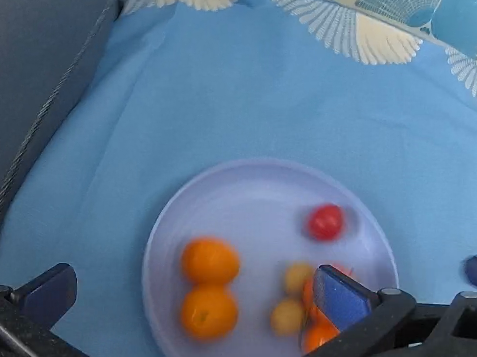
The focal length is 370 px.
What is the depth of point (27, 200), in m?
0.24
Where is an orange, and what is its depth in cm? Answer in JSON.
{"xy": [208, 310], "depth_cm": 21.1}
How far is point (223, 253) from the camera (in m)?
0.24
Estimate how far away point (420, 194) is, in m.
0.33
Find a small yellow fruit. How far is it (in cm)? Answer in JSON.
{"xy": [287, 319], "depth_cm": 23.0}
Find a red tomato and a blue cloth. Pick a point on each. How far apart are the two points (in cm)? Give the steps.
Red tomato: pixel (325, 223), depth ≈ 26.8 cm
Blue cloth: pixel (192, 90), depth ≈ 35.1 cm
Difference across the image ≈ 15.9 cm
Depth difference = 35.1 - 26.8 = 8.3 cm
Total distance = √(difference across the image² + depth difference²) = √(15.9² + 8.3²) = 17.9 cm
